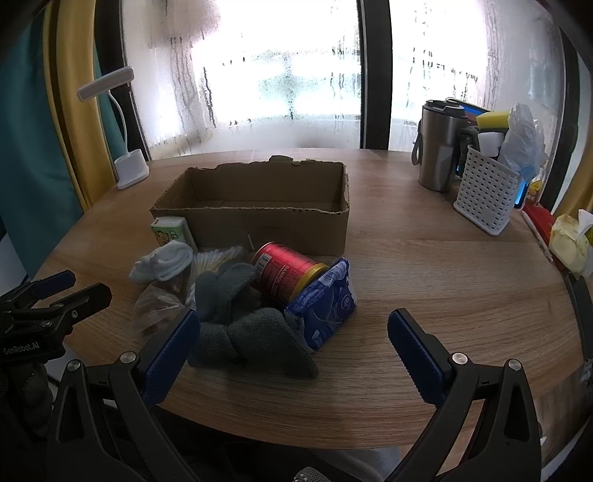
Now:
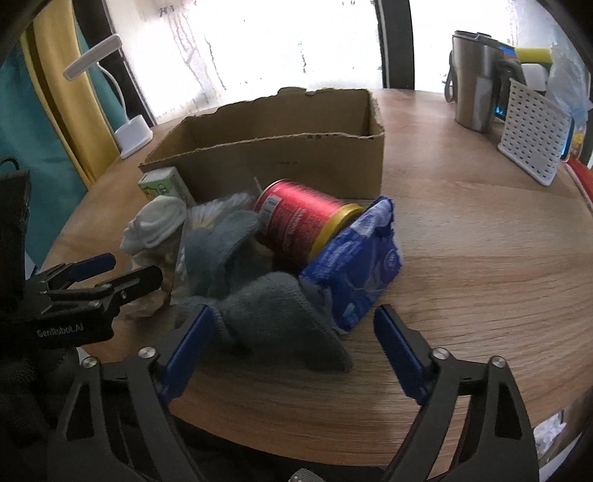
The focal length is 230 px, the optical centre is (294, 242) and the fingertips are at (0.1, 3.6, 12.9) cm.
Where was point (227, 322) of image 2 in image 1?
[232, 340]
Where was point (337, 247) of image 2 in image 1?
[308, 293]
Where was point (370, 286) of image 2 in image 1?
[330, 319]
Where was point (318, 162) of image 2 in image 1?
[298, 229]
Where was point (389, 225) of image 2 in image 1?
[345, 279]
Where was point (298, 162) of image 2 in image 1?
[283, 227]
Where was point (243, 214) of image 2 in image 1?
[243, 266]
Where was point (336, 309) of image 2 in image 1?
[307, 334]
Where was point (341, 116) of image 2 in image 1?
[319, 185]
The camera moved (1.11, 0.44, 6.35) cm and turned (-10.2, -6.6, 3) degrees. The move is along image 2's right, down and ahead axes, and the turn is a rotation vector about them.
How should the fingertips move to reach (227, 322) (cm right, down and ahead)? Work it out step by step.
Same point in image 1: (232, 340)
Lens distortion: small
Corrected for the turn = (232, 340) rotated by (10.2, 6.6, -3) degrees = (266, 295)
Shift in x = 266 - 227 = 39 px
Pixels from centre = 266 - 294 = -28 px
Depth = (focal length * move right - pixels from centre * move ahead) / shift = (230 * 1.11 - (-28) * 6.35) / 39 = (255.3 - (-177.8)) / 39 = 433.1 / 39 = 11.1 cm
Right of the camera ≈ -3.5 cm
Down from the camera ≈ 4.2 cm
Offset = (right, down, depth) - fingertips = (-3.5, 4.2, 11.1) - (0.1, 3.6, 12.9) = (-3.6, 0.6, -1.8) cm
Between the fingers? maybe
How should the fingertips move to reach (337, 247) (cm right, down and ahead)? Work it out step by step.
Same point in image 1: (308, 293)
Lens distortion: small
Corrected for the turn = (308, 293) rotated by (10.2, 6.6, -3) degrees = (336, 250)
Shift in y = 250 - 247 = 3 px, too small to triangulate
Depth ≈ 11.1 cm
Right of the camera = (x - centre x) * depth / focal length = (337 - 294) * 11.1 / 230 = 2.1 cm
Down from the camera = (y - centre y) * depth / focal length = (247 - 242) * 11.1 / 230 = 0.2 cm
Offset = (right, down, depth) - fingertips = (2.1, 0.2, 11.1) - (0.1, 3.6, 12.9) = (2.0, -3.4, -1.8) cm
Between the fingers? no
